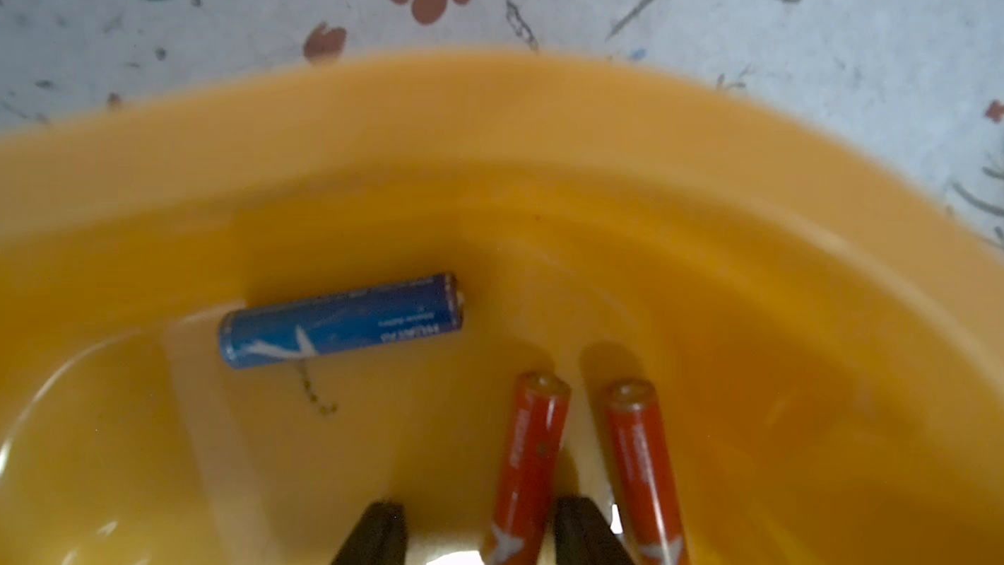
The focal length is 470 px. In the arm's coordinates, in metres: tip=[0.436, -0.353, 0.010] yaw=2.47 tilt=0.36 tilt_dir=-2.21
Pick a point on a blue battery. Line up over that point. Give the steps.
Blue battery: at (400, 310)
Going straight down, the gripper lands at: (493, 523)
Error right in the image ≈ -0.016 m
Error up in the image ≈ 0.042 m
Image right, in the arm's axes = (cos(yaw), sin(yaw)) = (cos(2.47), sin(2.47)) = (-0.783, 0.622)
Image up, in the arm's axes = (-sin(yaw), cos(yaw)) = (-0.622, -0.783)
Move = error right · image right + error up · image up = -0.016 · (-0.783, 0.622) + 0.042 · (-0.622, -0.783) = (-0.014, -0.043) m
New position = tip + move = (0.436, -0.353) + (-0.014, -0.043) = (0.422, -0.396) m
Distance to move = √((-0.014)² + (-0.043)²) = 0.045 m
Already lined up (within 0.02 m)? 0.045 ≥ 0.02, so no
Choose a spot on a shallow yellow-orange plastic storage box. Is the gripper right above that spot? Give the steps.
Shallow yellow-orange plastic storage box: at (108, 499)
Going straight down, the gripper lands at: (493, 523)
Error right in the image ≈ -0.074 m
Error up in the image ≈ 0.008 m
Image right, in the arm's axes = (cos(yaw), sin(yaw)) = (cos(2.47), sin(2.47)) = (-0.783, 0.622)
Image up, in the arm's axes = (-sin(yaw), cos(yaw)) = (-0.622, -0.783)
Move = error right · image right + error up · image up = -0.074 · (-0.783, 0.622) + 0.008 · (-0.622, -0.783) = (0.053, -0.052) m
New position = tip + move = (0.436, -0.353) + (0.053, -0.052) = (0.489, -0.405) m
Distance to move = √(0.053² + (-0.052)²) = 0.074 m
Lined up (within 0.02 m)? 0.074 ≥ 0.02, so no
